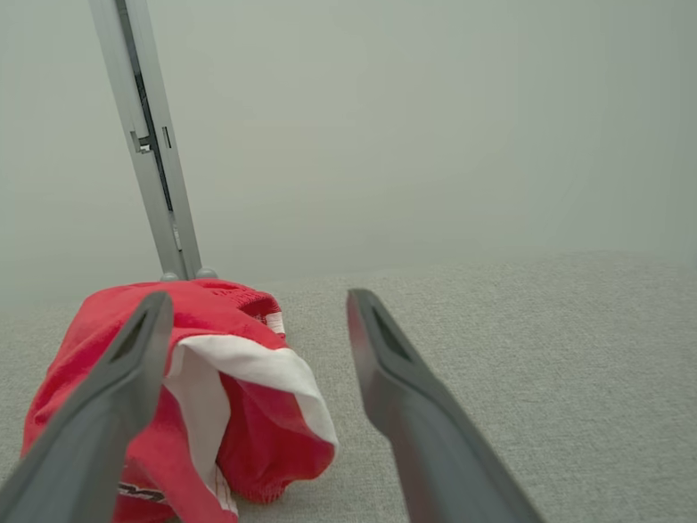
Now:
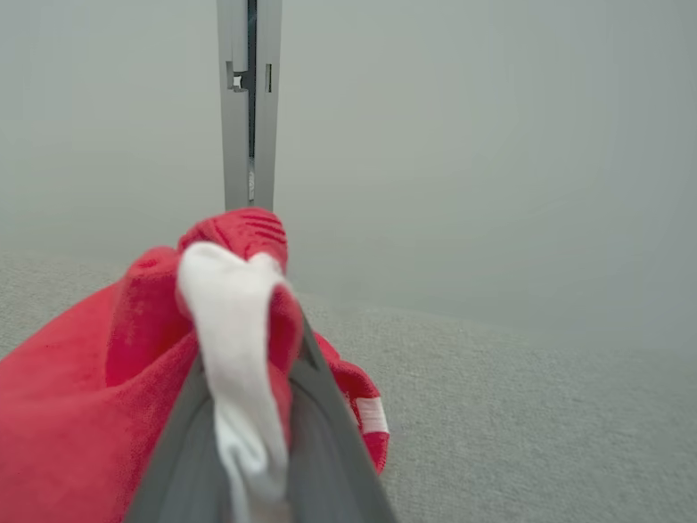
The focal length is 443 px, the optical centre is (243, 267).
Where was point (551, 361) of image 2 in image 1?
[391, 278]
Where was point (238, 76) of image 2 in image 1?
[143, 141]
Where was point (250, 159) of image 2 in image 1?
[170, 213]
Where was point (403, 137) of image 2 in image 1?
[280, 161]
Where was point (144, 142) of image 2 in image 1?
[76, 209]
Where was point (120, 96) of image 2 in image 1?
[48, 176]
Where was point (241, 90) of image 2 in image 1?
[148, 151]
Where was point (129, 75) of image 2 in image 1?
[52, 157]
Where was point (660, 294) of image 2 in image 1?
[502, 234]
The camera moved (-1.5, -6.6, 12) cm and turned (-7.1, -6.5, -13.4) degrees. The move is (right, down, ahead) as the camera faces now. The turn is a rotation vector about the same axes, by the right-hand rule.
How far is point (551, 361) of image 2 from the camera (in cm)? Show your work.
In image 1: (391, 278)
Lens distortion: small
Corrected for the turn = (391, 278) rotated by (7.1, 6.5, 13.4) degrees = (448, 264)
Shift in x = 448 - 551 = -103 px
Pixels from centre = 448 - 243 = 205 px
Depth = (focal length * move right - pixels from centre * move ahead) / shift = (443 * (-1.5) - 205 * 12) / (-103) = (-664.5 - 2460) / (-103) = -3124.5 / (-103) = 30.3 cm
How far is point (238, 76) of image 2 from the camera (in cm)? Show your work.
In image 1: (143, 141)
Lens distortion: small
Corrected for the turn = (143, 141) rotated by (7.1, 6.5, 13.4) degrees = (230, 67)
Shift in y = 67 - 76 = -9 px, too small to triangulate
Depth by eye ~ 58.2 cm
